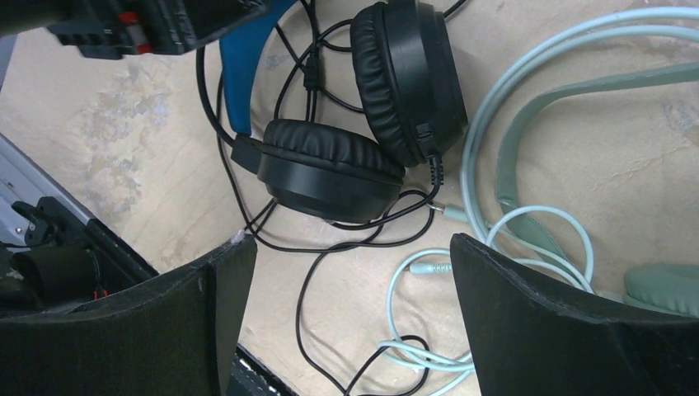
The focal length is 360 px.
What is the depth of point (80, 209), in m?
0.407
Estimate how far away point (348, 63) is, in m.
0.297
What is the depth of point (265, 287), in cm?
33.9
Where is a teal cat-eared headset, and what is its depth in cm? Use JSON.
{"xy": [661, 284], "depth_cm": 18.9}
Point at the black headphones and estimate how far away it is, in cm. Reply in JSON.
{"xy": [330, 173], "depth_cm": 20.7}
